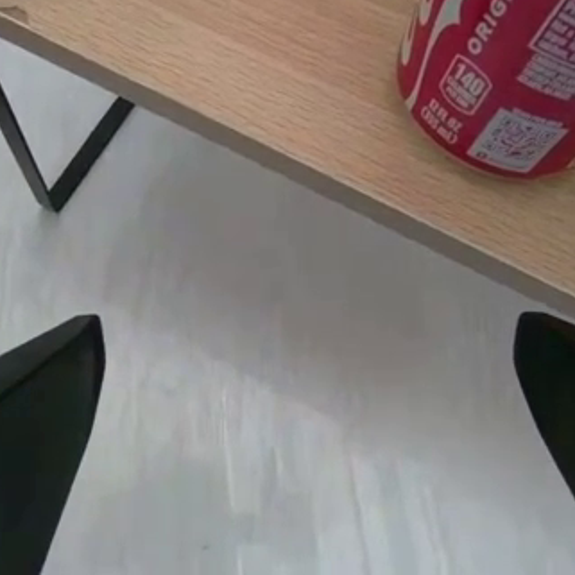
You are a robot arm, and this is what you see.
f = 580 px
Query: Is the red cola can at (572, 18) within a radius of 2 inches around the gripper fingertips?
Result: no
Query: I'm teleoperating. How do I nudge the gripper in its own frame to get to the shelf board at (233, 27)? I need it in inches. Leave out the unit. Positive means right and up and forward.
Result: [-0.7, 2.3, 3.8]
